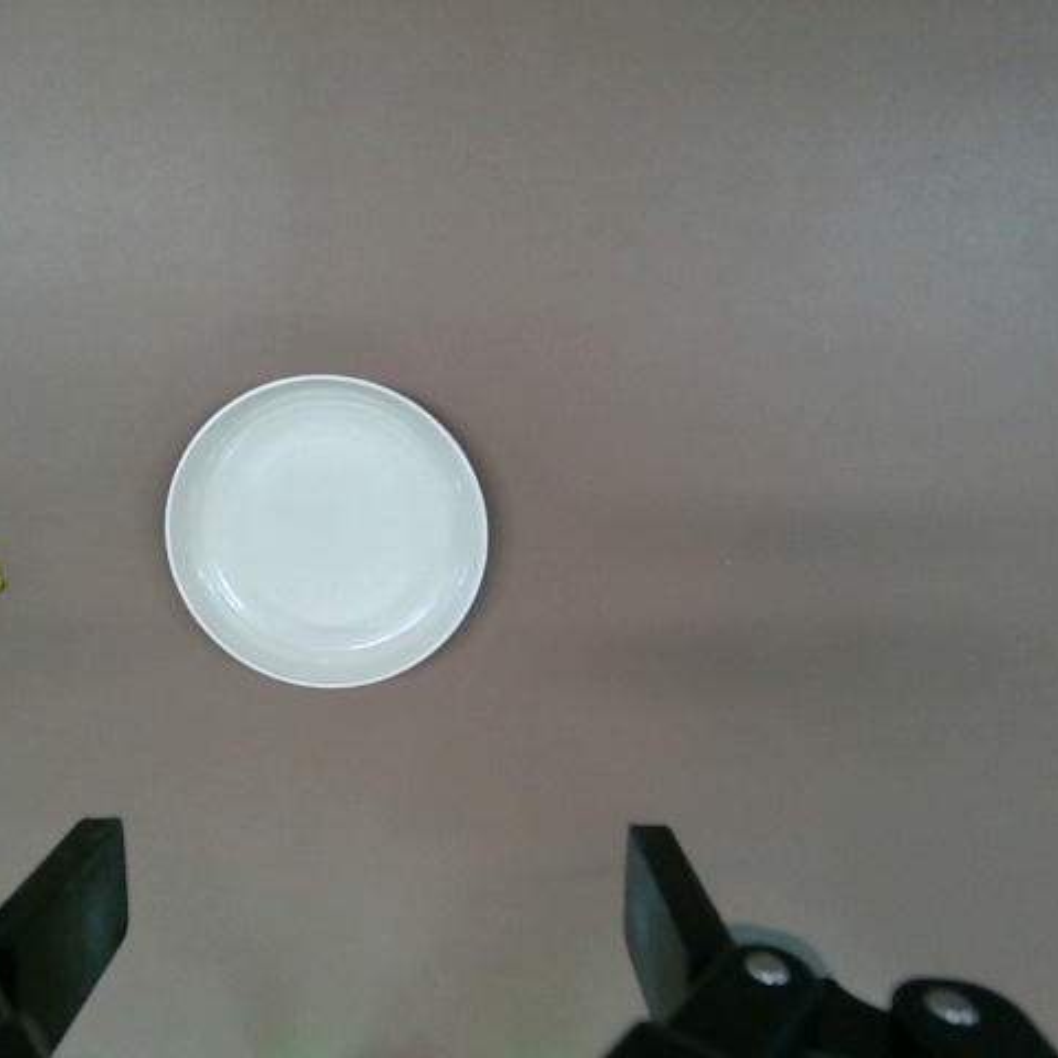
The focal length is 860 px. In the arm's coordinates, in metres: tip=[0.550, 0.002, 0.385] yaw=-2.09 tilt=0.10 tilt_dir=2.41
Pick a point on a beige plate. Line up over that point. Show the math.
Beige plate: pixel (327, 530)
Spot straight below the gripper: (428, 497)
Gap right in the picture: about -0.064 m
Gap up in the picture: about -0.021 m
Picture right, in the arm's axes = (cos(yaw), sin(yaw)) = (cos(-2.09), sin(-2.09)) = (-0.496, -0.868)
Picture up, in the arm's axes = (-sin(yaw), cos(yaw)) = (0.868, -0.496)
Move = gap right * picture right + gap up * picture up = -0.064 * (-0.496, -0.868) + (-0.021) * (0.868, -0.496) = (0.014, 0.066) m
Goal = tip + move = (0.550, 0.002) + (0.014, 0.066) = (0.564, 0.068) m
Distance to move = sqrt(0.014^2 + 0.066^2) = 0.067 m
Lined up before moving (within 0.02 m)? 0.067 >= 0.02, so no
